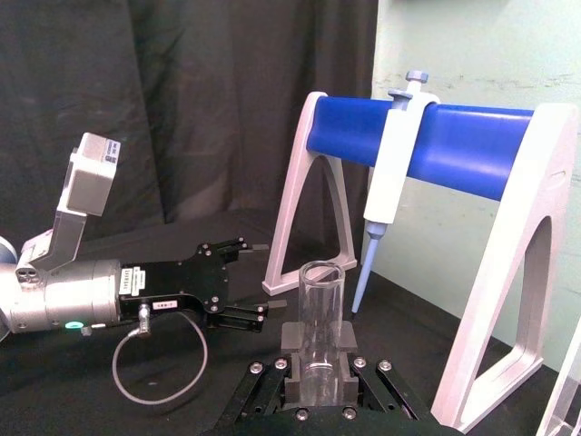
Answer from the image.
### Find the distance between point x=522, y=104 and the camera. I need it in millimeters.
619 mm.

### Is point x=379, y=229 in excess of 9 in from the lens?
Yes.

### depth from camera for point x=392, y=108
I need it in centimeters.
32.2 cm.

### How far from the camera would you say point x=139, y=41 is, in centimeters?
62.2 cm.

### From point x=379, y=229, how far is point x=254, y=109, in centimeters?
52.0 cm.

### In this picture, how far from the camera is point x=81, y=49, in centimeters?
57.2 cm.

